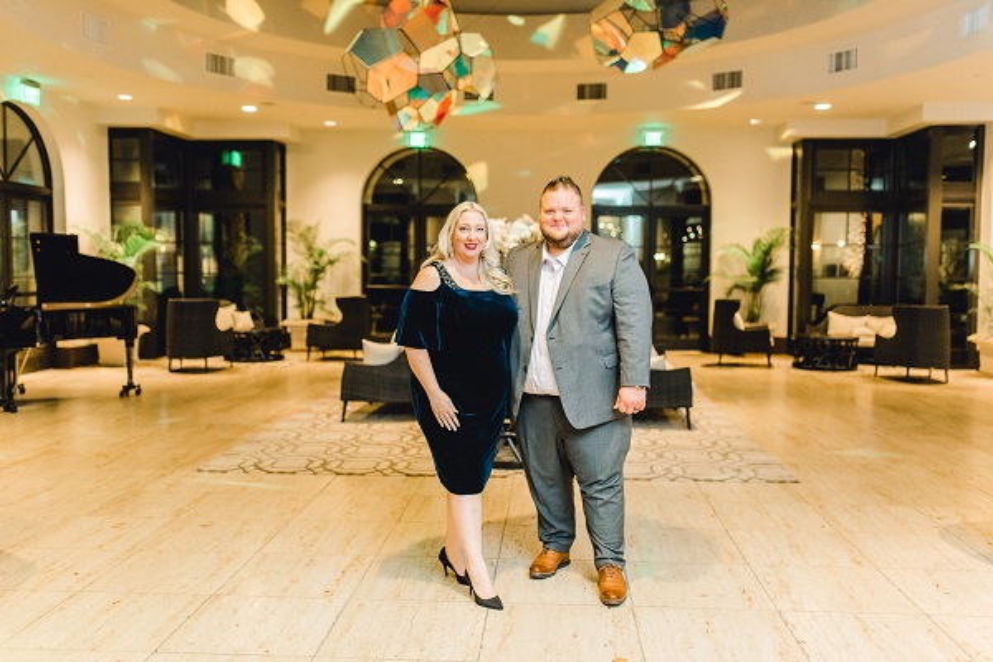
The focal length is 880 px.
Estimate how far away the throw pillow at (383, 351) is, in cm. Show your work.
Edge pixels: (362, 350), (401, 352)
True size ≈ 33.5 cm
Size in pixels = √((401 − 362)² + (352 − 350)²) = 39 px
Distance = focal length × true size ÷ size in pixels = 880 × 33.5 ÷ 39 = 755.9 cm
